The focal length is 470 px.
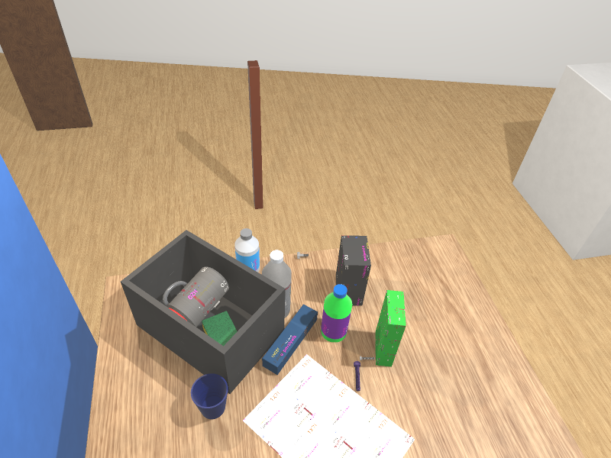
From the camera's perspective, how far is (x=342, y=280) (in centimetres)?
114.2

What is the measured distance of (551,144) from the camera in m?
2.546

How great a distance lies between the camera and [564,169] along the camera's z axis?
2.472 m

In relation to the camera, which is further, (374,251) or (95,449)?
(374,251)

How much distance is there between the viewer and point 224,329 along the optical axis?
110.9cm

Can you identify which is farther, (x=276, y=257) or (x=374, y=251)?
(x=374, y=251)

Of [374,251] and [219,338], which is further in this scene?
[374,251]

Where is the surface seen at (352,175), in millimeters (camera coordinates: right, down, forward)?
(290, -328, 2907)

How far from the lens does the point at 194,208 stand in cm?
263.6

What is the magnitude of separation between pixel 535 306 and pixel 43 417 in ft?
6.839

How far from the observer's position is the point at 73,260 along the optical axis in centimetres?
233.4

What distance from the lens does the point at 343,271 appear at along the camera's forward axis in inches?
44.01

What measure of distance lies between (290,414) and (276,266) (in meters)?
0.318

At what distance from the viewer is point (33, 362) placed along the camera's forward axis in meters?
0.996

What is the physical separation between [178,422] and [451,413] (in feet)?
1.926

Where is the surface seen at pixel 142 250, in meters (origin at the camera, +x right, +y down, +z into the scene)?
(-0.831, 0.111, 2.400)

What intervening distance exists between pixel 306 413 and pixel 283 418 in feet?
0.165

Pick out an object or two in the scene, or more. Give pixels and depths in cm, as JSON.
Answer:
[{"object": "jar", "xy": [199, 295], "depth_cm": 104.9}, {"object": "bottle", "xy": [247, 249], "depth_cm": 120.0}, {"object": "cup", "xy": [210, 395], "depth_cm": 102.2}]
